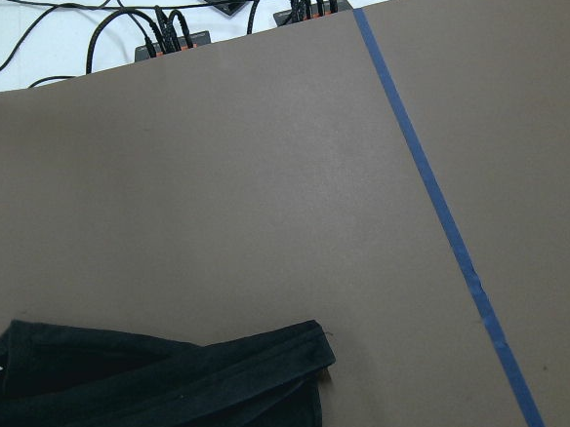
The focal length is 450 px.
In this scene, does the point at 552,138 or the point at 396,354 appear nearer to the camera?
the point at 396,354

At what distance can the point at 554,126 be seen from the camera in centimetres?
37.3

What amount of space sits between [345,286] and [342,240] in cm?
3.5

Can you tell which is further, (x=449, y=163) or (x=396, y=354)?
(x=449, y=163)

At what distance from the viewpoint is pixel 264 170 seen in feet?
1.218

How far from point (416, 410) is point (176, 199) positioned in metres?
0.232

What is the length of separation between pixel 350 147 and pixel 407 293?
0.128 metres

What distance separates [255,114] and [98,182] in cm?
14.5

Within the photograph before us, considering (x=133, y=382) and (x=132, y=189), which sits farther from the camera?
(x=132, y=189)

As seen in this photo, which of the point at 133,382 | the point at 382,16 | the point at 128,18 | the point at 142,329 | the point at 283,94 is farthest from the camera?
the point at 128,18

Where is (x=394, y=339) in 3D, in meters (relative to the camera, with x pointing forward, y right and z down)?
(0.312, 0.075, 0.087)

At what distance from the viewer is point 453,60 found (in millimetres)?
405

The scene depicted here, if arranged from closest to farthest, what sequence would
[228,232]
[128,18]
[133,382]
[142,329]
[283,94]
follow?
[133,382] → [142,329] → [228,232] → [283,94] → [128,18]

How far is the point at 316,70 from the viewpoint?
409 mm

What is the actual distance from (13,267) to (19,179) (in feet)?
0.257

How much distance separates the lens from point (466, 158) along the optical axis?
14.38 inches

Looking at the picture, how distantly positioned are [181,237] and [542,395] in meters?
0.271

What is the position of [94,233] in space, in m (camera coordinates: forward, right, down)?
(0.355, -0.151, 0.016)

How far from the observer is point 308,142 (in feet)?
1.245

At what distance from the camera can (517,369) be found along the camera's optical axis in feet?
0.986

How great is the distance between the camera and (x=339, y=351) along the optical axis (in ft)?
1.024

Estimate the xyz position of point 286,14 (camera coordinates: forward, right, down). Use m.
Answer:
(0.553, 0.002, -0.246)

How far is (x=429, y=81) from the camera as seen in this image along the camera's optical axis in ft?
1.305
